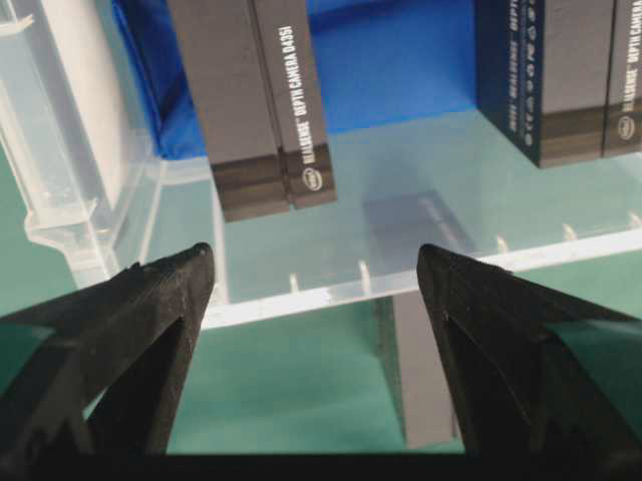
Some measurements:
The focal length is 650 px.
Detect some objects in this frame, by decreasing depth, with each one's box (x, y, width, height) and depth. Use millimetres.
1. gray camera box: [475, 0, 140, 167]; 288 mm
2. clear plastic container: [0, 0, 642, 328]; 236 mm

